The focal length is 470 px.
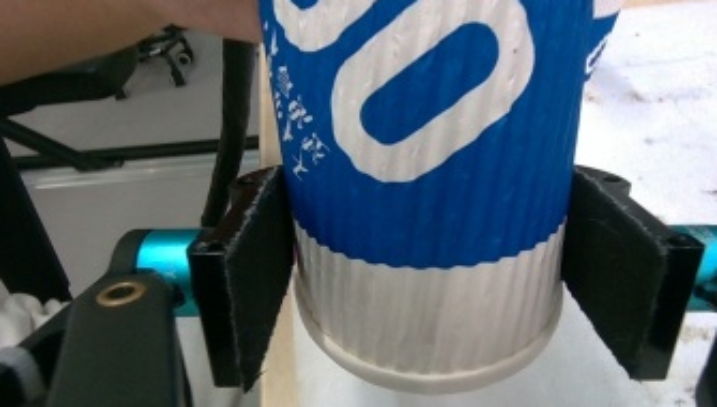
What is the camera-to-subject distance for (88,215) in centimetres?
135.3

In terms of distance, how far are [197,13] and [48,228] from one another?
1.368m

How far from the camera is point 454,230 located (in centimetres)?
8.1

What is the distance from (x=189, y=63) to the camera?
7.191ft

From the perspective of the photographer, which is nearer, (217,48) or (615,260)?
(615,260)

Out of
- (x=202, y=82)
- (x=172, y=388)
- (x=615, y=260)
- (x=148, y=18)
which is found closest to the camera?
(x=172, y=388)

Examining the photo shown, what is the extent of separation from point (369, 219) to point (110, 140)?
1851 mm

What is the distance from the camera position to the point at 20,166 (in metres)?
1.562

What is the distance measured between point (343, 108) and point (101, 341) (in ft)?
0.160

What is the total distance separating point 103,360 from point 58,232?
4.819 feet

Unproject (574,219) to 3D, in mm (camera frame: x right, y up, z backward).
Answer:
(46, -3, -96)

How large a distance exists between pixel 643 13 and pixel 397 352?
556 mm

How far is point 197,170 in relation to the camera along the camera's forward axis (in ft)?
4.873

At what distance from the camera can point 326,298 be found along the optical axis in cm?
9.6

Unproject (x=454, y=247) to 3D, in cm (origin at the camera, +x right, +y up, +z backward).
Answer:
(1.7, -0.8, -8.2)

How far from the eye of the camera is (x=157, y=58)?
7.366 ft

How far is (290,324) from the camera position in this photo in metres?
0.224

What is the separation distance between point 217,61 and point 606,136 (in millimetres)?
2120

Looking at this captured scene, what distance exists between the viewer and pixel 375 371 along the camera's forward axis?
0.093 m

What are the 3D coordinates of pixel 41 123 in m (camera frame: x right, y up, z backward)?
(-1.188, 0.300, -1.832)

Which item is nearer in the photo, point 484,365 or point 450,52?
point 450,52

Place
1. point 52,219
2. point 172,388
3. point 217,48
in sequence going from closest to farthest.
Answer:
point 172,388 → point 52,219 → point 217,48

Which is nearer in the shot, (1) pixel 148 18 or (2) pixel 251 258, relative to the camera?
(2) pixel 251 258
